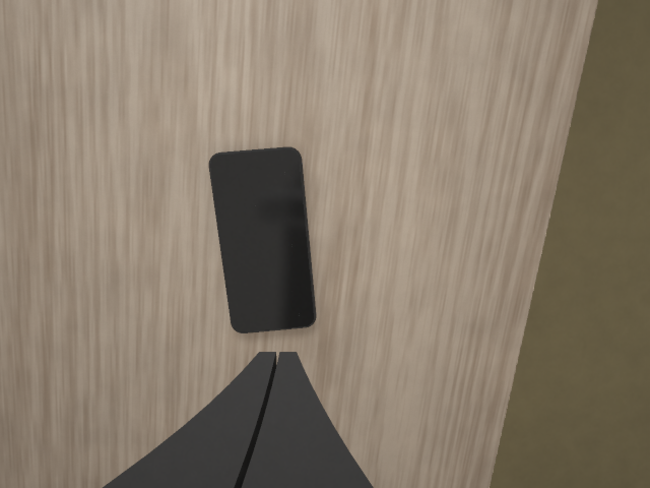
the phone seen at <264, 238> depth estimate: 286 mm.
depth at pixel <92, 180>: 281 mm.
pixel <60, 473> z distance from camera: 328 mm.
